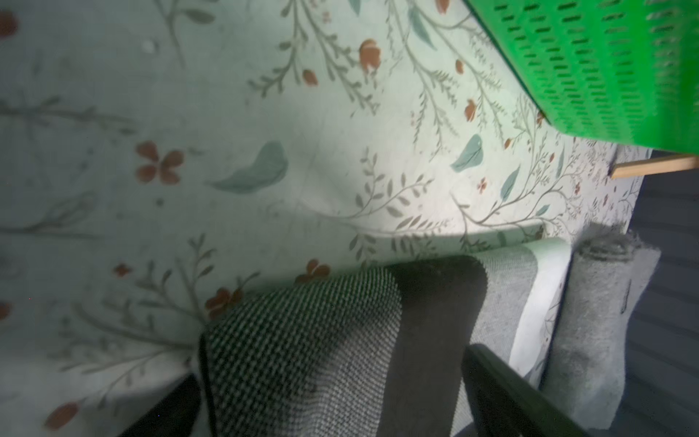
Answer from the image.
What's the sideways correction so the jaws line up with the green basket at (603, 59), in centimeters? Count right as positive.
11.8
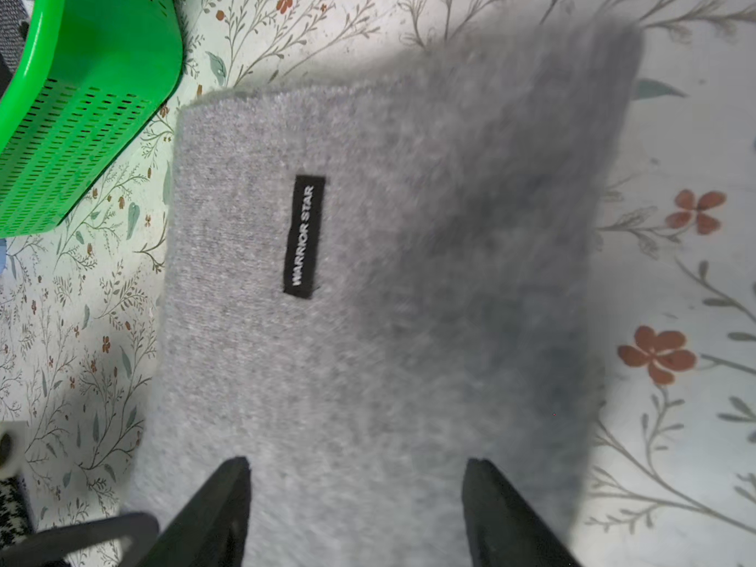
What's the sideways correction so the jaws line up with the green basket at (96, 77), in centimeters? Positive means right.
-17.3
